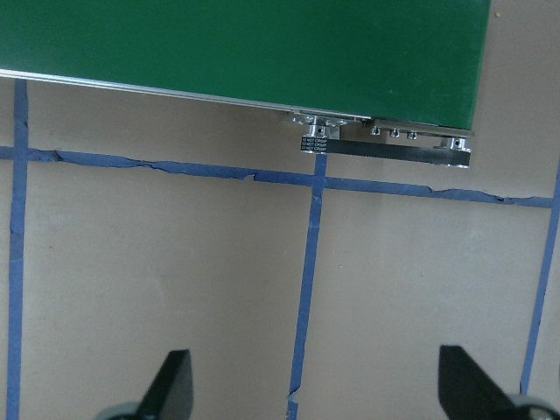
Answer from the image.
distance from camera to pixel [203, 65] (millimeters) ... 265
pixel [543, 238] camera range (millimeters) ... 405
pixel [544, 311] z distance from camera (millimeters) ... 417
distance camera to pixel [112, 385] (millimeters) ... 353
